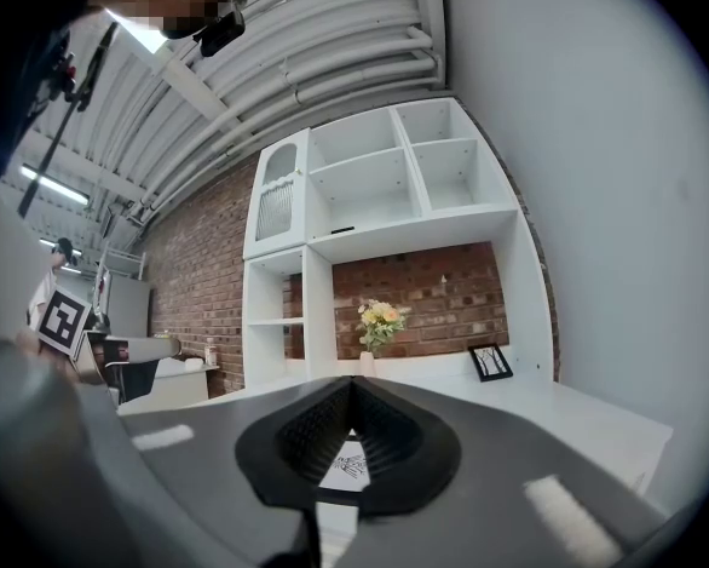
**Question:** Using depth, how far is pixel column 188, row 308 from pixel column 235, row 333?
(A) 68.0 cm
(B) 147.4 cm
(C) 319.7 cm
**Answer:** (A)

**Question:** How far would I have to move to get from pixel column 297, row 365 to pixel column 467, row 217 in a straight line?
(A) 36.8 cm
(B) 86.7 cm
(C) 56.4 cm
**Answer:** (B)

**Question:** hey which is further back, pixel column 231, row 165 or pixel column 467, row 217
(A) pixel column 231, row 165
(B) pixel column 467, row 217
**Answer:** (A)

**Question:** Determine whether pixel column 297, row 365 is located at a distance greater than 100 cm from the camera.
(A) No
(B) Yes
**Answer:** (A)

